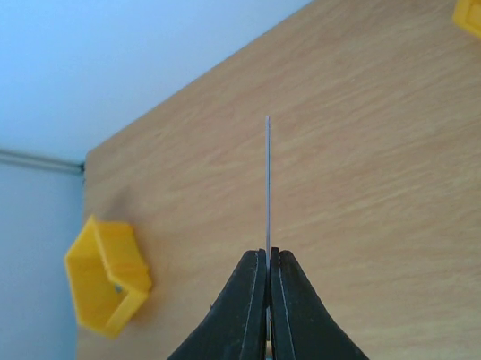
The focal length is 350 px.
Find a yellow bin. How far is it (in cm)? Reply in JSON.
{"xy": [106, 310], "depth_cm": 62.4}
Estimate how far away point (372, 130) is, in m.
0.419
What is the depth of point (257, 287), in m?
0.073
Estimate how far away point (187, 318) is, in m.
0.538
